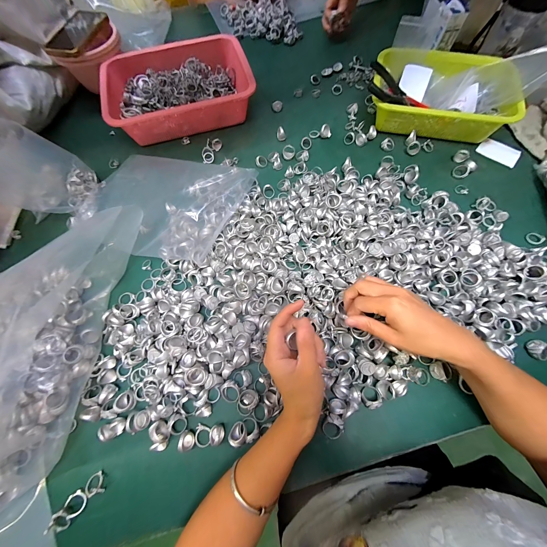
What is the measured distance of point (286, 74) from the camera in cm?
61.3

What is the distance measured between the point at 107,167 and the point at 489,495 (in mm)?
760

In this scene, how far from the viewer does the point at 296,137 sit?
0.533m

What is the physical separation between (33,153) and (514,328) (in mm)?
882

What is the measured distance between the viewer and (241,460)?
27.4 centimetres

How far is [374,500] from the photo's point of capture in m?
0.336

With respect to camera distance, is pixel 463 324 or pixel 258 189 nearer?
pixel 463 324

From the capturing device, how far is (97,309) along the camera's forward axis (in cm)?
39.8

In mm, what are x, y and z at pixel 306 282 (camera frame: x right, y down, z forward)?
(49, 13, 358)

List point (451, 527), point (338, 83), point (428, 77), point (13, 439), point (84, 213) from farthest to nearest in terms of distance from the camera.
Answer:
point (338, 83) → point (428, 77) → point (84, 213) → point (13, 439) → point (451, 527)

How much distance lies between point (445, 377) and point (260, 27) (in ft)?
3.051

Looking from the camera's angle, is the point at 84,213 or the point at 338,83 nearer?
the point at 84,213

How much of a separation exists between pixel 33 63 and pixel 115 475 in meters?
0.792

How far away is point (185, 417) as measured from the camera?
327 mm

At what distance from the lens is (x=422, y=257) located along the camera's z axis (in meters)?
0.371

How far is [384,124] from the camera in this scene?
20.03 inches

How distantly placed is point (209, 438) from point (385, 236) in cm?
40.4

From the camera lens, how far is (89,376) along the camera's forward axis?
13.59 inches

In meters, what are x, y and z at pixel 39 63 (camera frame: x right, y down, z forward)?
(-0.504, -0.451, 0.519)

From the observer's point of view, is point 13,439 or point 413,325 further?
point 13,439

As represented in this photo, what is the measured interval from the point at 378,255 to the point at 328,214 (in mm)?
110

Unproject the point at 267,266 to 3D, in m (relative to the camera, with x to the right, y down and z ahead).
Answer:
(-0.009, -0.011, 0.387)

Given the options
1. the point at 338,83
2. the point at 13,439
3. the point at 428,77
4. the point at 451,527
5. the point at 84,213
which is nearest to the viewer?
the point at 451,527
